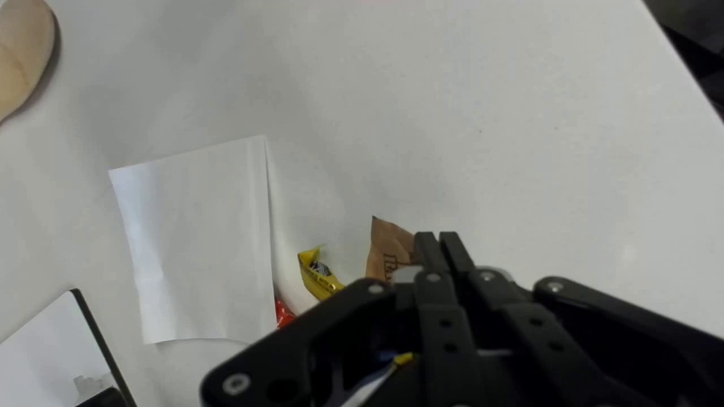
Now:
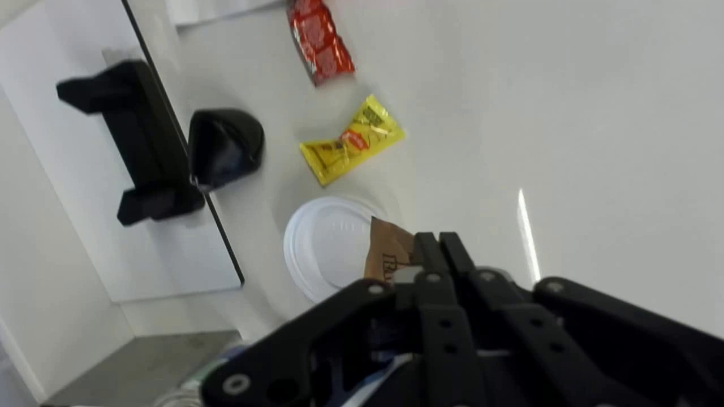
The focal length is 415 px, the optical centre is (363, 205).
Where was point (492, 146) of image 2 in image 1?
out of view
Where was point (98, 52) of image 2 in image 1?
[69, 378]
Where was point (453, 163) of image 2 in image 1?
out of view
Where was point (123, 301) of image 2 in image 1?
out of view
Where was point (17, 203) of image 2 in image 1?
out of view
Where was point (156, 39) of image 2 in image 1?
[126, 361]
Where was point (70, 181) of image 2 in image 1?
out of view
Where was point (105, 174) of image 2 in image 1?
out of view
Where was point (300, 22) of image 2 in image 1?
hidden
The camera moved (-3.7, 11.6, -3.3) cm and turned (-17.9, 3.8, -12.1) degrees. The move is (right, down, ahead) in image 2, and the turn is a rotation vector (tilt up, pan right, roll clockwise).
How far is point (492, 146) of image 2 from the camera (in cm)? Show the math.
In image 1: out of view, so can't triangulate
Depth ≈ 27.2 cm
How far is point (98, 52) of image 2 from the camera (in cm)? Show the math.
In image 1: (69, 378)
Lens distortion: small
Corrected for the turn = (69, 378) rotated by (17.9, -3.8, 12.1) degrees = (27, 179)
Disparity in y = 179 - 52 = 127 px
Pixels from centre = 179 - 205 = -26 px
Depth = (focal length · move down - pixels from centre · move ahead) / disparity = (415 · 11.6 - (-26) · (-3.3)) / 127 = (4814 - 85.8) / 127 = 4728.2 / 127 = 37.2 cm
